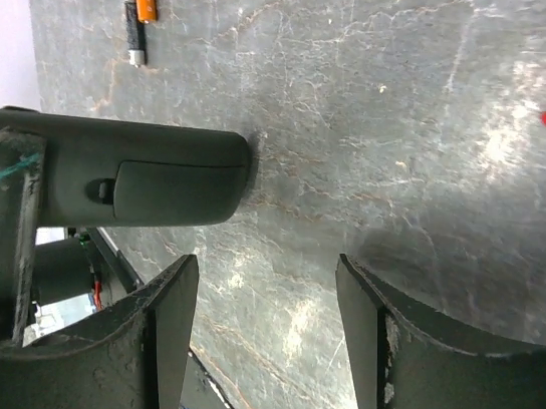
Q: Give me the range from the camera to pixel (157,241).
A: about 30 cm
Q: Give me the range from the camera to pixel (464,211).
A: about 12 cm
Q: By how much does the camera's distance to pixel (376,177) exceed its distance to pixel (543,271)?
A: about 4 cm
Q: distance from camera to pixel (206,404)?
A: about 28 cm
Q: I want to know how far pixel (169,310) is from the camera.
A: about 10 cm
